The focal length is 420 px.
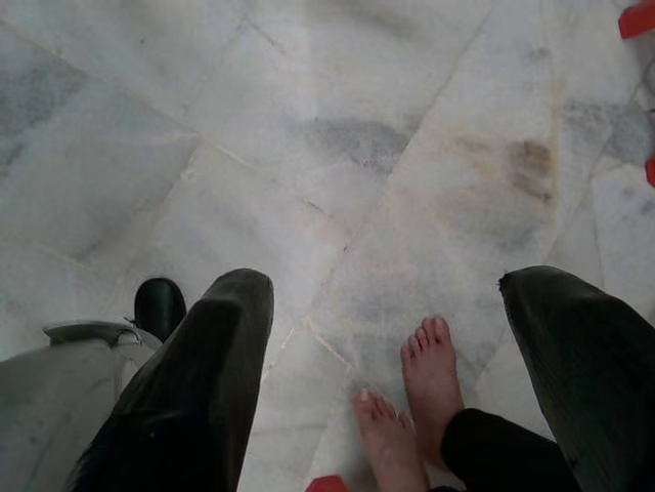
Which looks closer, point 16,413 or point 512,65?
point 16,413

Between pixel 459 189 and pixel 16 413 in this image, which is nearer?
pixel 16 413

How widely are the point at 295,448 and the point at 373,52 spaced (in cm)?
62.3

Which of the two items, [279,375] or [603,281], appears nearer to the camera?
[279,375]

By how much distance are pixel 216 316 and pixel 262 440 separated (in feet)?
2.049

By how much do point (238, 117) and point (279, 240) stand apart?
0.619 ft

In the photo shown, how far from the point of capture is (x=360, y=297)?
64.2 cm

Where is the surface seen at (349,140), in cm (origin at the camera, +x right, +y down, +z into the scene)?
(3.0, -15.0, 63.4)

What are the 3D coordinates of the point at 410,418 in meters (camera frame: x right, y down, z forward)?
(0.128, 0.287, 0.652)

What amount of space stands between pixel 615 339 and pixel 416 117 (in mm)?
637

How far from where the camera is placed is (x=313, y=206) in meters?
0.625

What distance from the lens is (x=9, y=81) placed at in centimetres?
53.6

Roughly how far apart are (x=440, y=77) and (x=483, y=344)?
44.9cm

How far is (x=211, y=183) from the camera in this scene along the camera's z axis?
1.946 ft

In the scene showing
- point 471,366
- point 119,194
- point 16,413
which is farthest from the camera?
point 471,366

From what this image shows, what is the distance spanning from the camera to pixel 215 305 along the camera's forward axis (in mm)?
73

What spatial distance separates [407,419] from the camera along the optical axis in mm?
603

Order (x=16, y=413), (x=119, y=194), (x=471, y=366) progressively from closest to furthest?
(x=16, y=413) < (x=119, y=194) < (x=471, y=366)

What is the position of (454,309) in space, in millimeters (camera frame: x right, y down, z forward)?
(206, 117, 680)

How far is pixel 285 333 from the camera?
61.9 centimetres

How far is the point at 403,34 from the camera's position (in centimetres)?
65.1

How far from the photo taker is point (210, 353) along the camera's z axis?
63 mm

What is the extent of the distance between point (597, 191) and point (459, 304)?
33.3 centimetres
